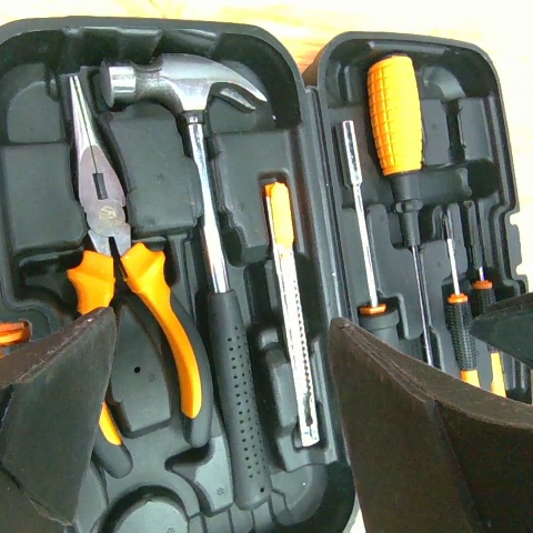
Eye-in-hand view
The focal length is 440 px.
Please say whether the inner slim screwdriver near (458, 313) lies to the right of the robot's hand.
Yep
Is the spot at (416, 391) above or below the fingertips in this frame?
Below
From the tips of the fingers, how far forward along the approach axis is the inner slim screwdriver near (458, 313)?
Around 67 millimetres
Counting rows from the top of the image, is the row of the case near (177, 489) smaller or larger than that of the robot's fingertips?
Larger
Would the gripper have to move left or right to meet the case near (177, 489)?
Left
